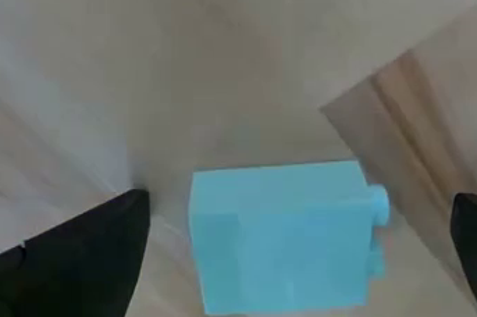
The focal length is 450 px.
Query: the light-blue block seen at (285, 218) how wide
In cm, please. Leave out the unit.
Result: 3.9
